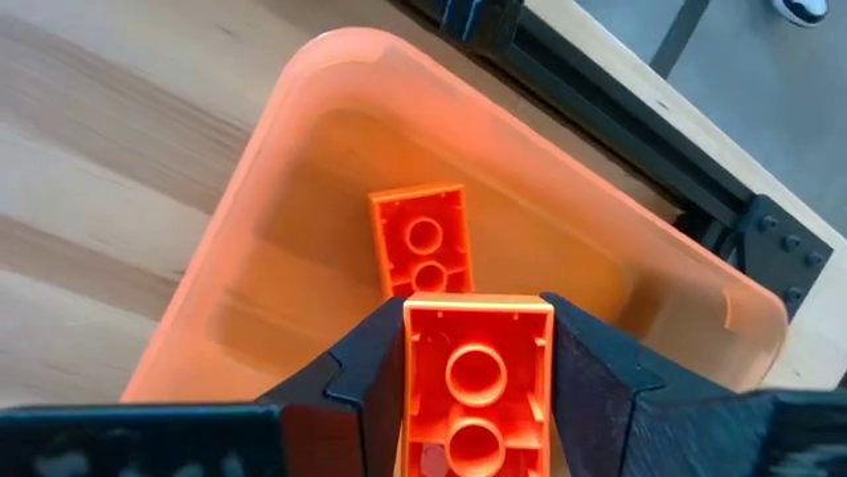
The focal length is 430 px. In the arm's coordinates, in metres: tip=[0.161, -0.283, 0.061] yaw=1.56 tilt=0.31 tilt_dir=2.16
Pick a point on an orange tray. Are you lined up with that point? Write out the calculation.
Orange tray: at (377, 125)
Where the gripper would land: (473, 311)
Offset right in the image ≈ -0.015 m
Offset up in the image ≈ 0.050 m
Image right, in the arm's axes = (cos(yaw), sin(yaw)) = (cos(1.56), sin(1.56)) = (0.011, 1.000)
Image up, in the arm's axes = (-sin(yaw), cos(yaw)) = (-1.000, 0.011)
Move = offset right × image right + offset up × image up = -0.015 × (0.011, 1.000) + 0.050 × (-1.000, 0.011) = (-0.050, -0.014) m
Goal = tip + move = (0.161, -0.283) + (-0.050, -0.014) = (0.111, -0.297) m
Length of the move = √((-0.050)² + (-0.014)²) = 0.052 m
Lined up (within 0.02 m)? 0.052 ≥ 0.02, so no
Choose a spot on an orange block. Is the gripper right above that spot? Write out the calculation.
Orange block: at (416, 212)
Where the gripper would land: (473, 311)
Offset right in the image ≈ -0.004 m
Offset up in the image ≈ 0.019 m
Image right, in the arm's axes = (cos(yaw), sin(yaw)) = (cos(1.56), sin(1.56)) = (0.011, 1.000)
Image up, in the arm's axes = (-sin(yaw), cos(yaw)) = (-1.000, 0.011)
Move = offset right × image right + offset up × image up = -0.004 × (0.011, 1.000) + 0.019 × (-1.000, 0.011) = (-0.019, -0.004) m
Goal = tip + move = (0.161, -0.283) + (-0.019, -0.004) = (0.142, -0.287) m
Length of the move = √((-0.019)² + (-0.004)²) = 0.019 m
Lined up (within 0.02 m)? 0.019 < 0.02, so yes
